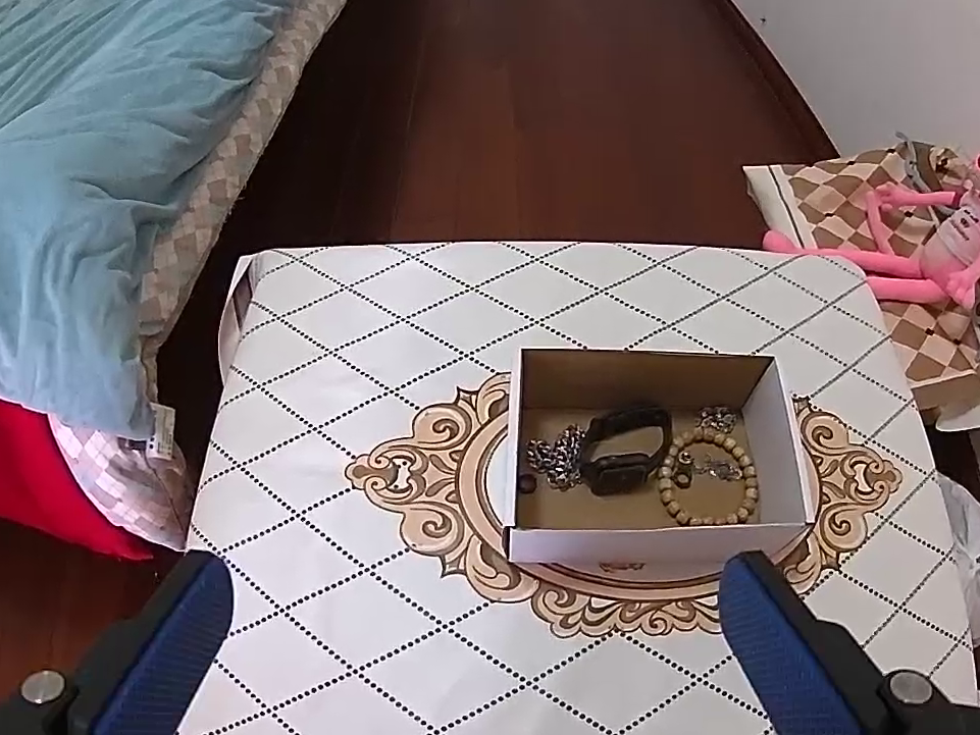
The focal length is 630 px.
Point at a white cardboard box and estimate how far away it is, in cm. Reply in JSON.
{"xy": [627, 532], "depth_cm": 32.4}
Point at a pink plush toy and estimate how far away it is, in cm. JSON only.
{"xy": [956, 256], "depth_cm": 68.8}
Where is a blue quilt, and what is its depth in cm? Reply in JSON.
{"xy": [84, 45], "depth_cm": 62.8}
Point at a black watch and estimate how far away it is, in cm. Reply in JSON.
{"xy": [616, 473], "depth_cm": 38.9}
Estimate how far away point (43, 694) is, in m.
0.064
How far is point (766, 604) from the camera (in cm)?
9.3
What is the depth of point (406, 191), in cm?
126.7
